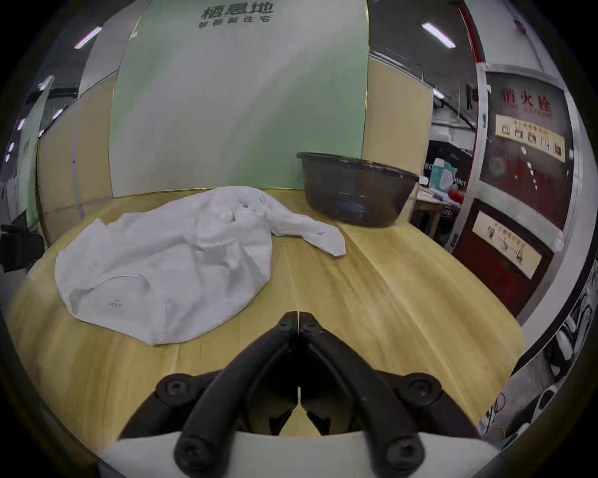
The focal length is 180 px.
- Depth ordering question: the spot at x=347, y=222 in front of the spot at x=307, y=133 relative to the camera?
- yes
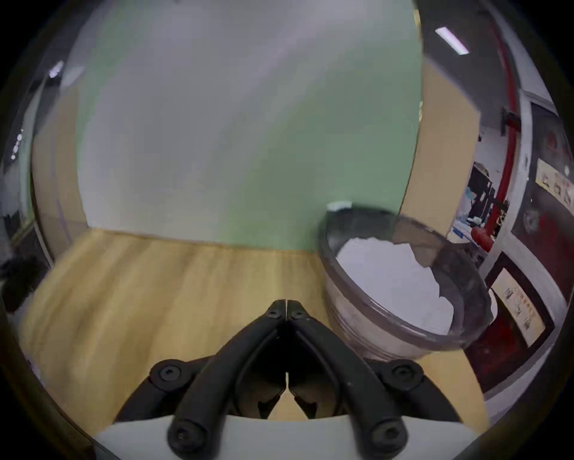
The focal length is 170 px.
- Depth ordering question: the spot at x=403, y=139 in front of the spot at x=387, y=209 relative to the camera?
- yes
